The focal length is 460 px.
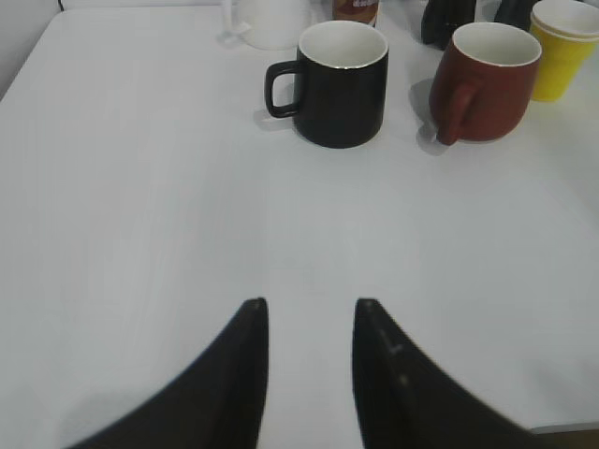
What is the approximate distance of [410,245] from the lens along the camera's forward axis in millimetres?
358

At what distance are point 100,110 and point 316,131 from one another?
0.745 feet

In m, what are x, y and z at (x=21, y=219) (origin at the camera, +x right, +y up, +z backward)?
(-0.225, -0.008, -0.376)

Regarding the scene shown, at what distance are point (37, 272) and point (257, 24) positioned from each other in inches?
14.14

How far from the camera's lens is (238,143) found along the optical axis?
1.446 ft

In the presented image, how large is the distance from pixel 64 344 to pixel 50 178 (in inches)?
6.67

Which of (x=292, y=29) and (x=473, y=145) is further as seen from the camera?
(x=292, y=29)

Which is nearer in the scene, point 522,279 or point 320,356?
point 320,356

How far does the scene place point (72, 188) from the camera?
400mm

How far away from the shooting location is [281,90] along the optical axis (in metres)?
0.500

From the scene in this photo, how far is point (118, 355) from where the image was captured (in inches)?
11.75

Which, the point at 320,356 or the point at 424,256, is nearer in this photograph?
the point at 320,356

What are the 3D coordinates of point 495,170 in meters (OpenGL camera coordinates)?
(0.176, 0.035, -0.417)

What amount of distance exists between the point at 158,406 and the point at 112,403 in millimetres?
242

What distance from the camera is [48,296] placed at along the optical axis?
0.328 metres

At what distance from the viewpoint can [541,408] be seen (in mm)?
276

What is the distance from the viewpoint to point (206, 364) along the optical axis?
85 millimetres

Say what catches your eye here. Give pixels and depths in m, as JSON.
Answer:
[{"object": "black cup", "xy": [339, 83], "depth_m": 0.386}]
